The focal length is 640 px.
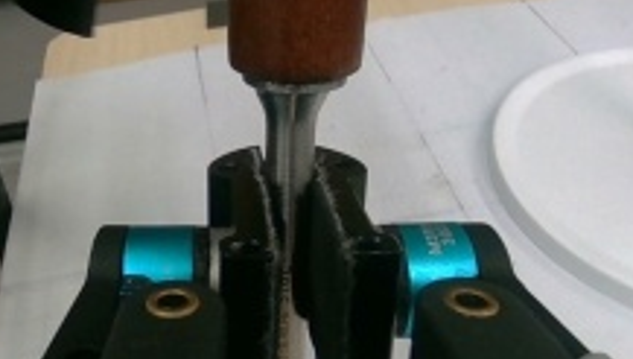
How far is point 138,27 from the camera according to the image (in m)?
0.532

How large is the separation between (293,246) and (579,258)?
0.247 m

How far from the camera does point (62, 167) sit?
1.235 feet

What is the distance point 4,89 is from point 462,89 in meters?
1.553

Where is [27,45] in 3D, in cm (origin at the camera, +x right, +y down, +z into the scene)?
(-87.2, -40.8, 180.6)

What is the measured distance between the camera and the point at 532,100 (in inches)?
15.80

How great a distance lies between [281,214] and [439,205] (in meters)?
0.258

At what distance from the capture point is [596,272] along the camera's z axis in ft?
1.019

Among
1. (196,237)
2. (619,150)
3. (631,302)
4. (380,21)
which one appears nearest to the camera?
(196,237)

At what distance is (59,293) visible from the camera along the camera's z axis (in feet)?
1.009

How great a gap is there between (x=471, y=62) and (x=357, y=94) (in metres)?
0.084

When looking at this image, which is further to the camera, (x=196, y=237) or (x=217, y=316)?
(x=196, y=237)

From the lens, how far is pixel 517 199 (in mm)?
342

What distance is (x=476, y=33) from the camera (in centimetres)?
47.5

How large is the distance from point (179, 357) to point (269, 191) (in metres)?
0.046

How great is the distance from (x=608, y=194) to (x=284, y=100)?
291mm

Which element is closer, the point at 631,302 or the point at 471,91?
the point at 631,302

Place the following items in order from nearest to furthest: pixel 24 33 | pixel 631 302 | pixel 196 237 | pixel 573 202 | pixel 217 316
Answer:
pixel 217 316, pixel 196 237, pixel 631 302, pixel 573 202, pixel 24 33

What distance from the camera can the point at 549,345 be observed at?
0.066 m

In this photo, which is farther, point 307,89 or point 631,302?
point 631,302

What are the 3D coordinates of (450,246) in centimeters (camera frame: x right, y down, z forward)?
(1.7, 0.9, 8.5)

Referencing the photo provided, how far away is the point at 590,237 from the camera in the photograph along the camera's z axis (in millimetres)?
324

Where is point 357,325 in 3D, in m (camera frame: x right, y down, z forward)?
(0.005, 0.018, 0.081)
